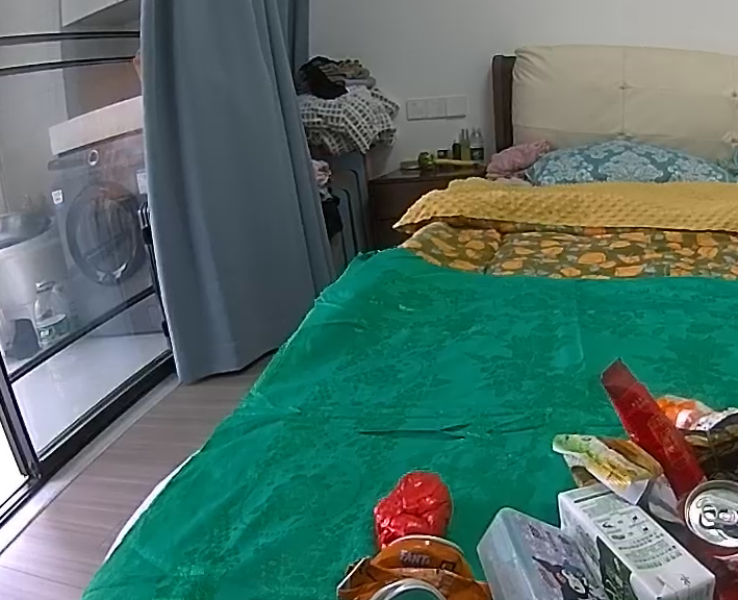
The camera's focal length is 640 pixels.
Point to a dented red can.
(731, 539)
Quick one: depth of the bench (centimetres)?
I'd need a view that shows the bench, and this one doesn't.
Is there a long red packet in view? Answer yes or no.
yes
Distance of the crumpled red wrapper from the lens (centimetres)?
In camera coordinates, the crumpled red wrapper has a depth of 41 centimeters.
